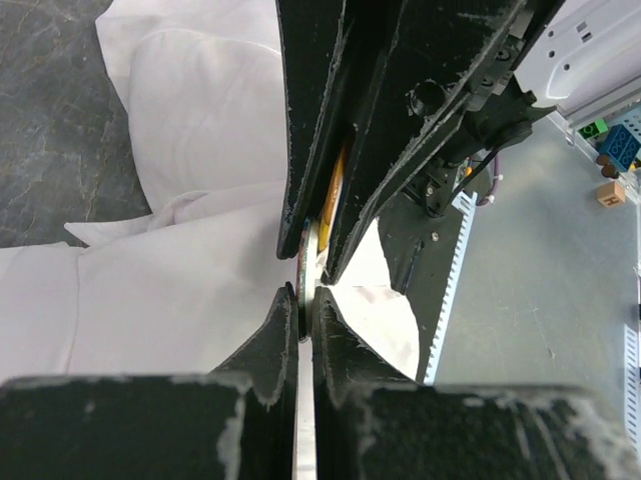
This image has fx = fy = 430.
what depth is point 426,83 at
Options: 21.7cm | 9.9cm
9.9cm
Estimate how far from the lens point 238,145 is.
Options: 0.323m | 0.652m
0.323m
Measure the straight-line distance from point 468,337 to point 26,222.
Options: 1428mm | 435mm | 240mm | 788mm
435mm
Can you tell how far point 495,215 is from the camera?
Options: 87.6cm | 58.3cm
58.3cm
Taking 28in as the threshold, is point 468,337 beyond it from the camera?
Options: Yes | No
No
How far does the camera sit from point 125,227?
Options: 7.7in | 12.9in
12.9in
